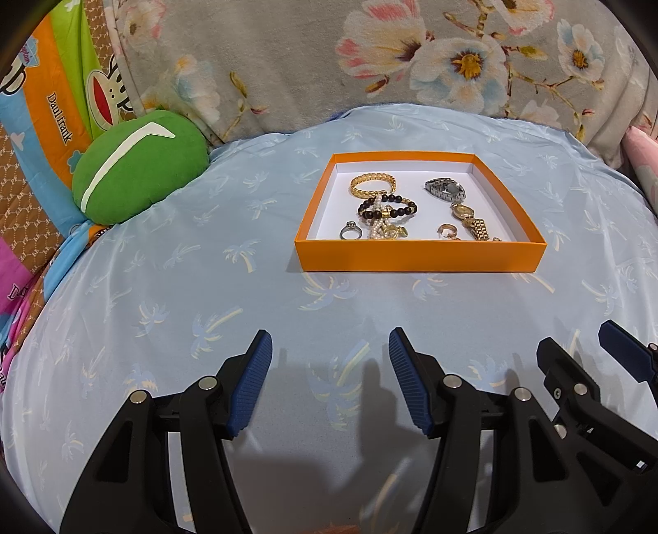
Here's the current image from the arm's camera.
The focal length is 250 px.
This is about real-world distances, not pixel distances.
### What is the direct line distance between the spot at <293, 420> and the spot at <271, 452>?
2.3 cm

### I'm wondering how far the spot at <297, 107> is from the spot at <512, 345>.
55.0 cm

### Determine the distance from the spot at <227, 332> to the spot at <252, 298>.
3.6 cm

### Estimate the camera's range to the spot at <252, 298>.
19.4 cm

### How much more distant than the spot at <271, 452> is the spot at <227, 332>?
6.5 cm

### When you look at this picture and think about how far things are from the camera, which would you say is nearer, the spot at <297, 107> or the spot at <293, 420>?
The spot at <293, 420>

